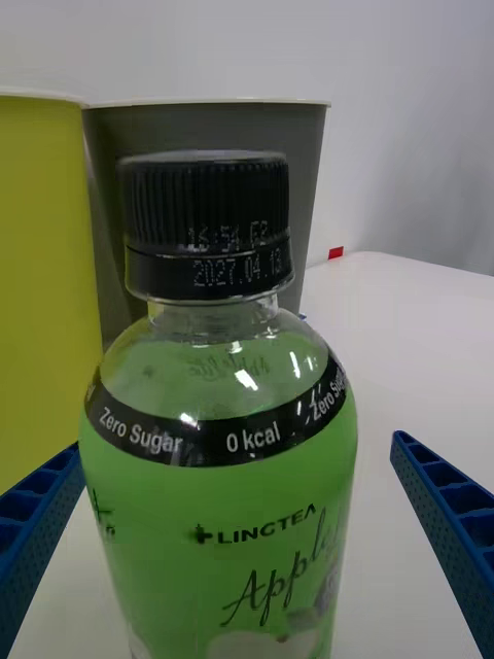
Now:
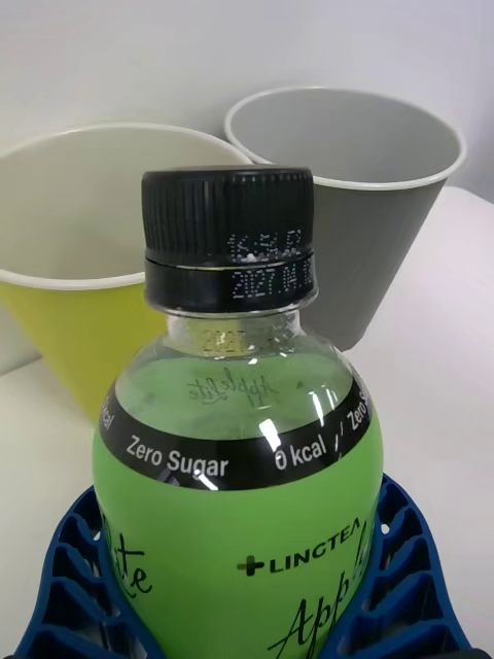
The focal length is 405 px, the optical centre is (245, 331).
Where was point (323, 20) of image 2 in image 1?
[182, 55]
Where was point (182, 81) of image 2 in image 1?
[26, 82]
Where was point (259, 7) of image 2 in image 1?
[109, 28]
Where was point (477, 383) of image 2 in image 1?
[438, 392]
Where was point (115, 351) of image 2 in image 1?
out of view
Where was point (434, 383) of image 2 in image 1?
[386, 399]
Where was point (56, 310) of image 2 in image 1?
out of view
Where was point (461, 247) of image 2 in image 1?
[386, 287]
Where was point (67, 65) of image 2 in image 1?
out of view
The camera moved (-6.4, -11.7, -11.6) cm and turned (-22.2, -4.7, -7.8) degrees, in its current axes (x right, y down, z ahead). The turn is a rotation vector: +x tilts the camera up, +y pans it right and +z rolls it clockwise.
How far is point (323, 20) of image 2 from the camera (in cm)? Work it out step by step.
Match in image 1: (182, 55)
Lens distortion: small
Without the rotation = (182, 55) rotated by (22.2, 4.7, 7.8) degrees = (264, -284)
Shift in y = -284 − 20 = -304 px
Pixels from centre = -284 − 331 = -615 px
Depth = (focal length × move down − pixels from centre × move ahead) / shift = (405 × (-11.7) − (-615) × (-11.6)) / (-304) = (-4738.5 − 7134) / (-304) = -11872.5 / (-304) = 39.1 cm
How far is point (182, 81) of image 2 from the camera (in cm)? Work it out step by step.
Match in image 1: (26, 82)
Lens distortion: small
Without the rotation = (26, 82) rotated by (22.2, 4.7, 7.8) degrees = (44, -242)
Shift in y = -242 − 81 = -323 px
Pixels from centre = -242 − 331 = -573 px
Depth = (focal length × move down − pixels from centre × move ahead) / shift = (405 × (-11.7) − (-573) × (-11.6)) / (-323) = (-4738.5 − 6646.8) / (-323) = -11385.3 / (-323) = 35.2 cm
